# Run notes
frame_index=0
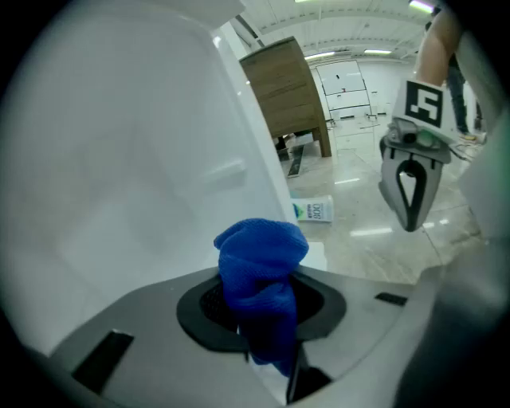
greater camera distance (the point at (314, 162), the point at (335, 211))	The point at (314, 162)
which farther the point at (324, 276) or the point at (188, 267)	The point at (188, 267)
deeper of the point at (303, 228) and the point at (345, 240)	The point at (303, 228)
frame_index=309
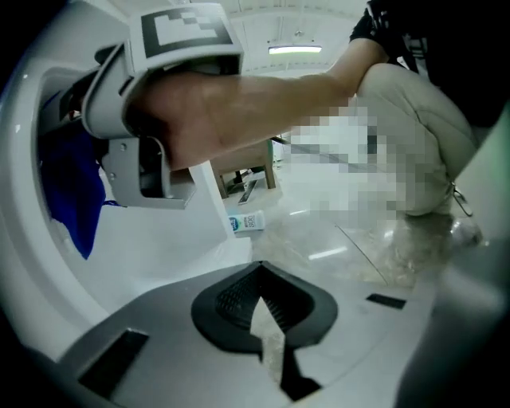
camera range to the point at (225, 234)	26.8 centimeters
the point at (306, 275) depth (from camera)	21.1 centimeters
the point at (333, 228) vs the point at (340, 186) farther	The point at (340, 186)
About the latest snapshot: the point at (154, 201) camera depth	8.5 centimeters
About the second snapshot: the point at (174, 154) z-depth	9.0 centimeters
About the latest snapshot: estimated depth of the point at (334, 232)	30.1 centimeters
